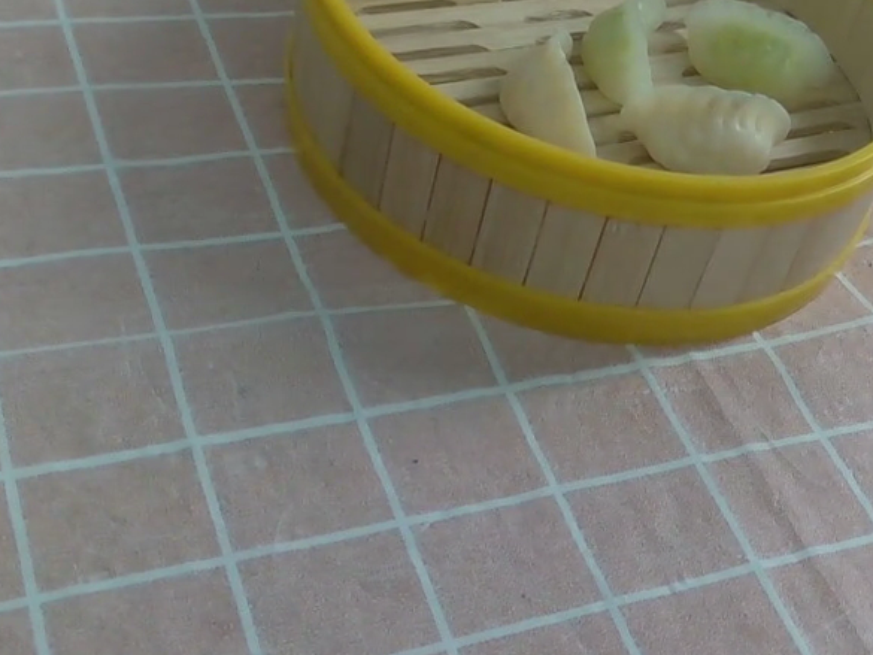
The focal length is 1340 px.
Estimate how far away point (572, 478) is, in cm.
40.4
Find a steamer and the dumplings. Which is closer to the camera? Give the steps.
Steamer: pixel (575, 236), depth ≈ 40.1 cm
Dumplings: pixel (706, 129), depth ≈ 44.2 cm
Depths: 40.1 < 44.2
Closer: steamer
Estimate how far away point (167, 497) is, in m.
0.363
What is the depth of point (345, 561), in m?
0.363
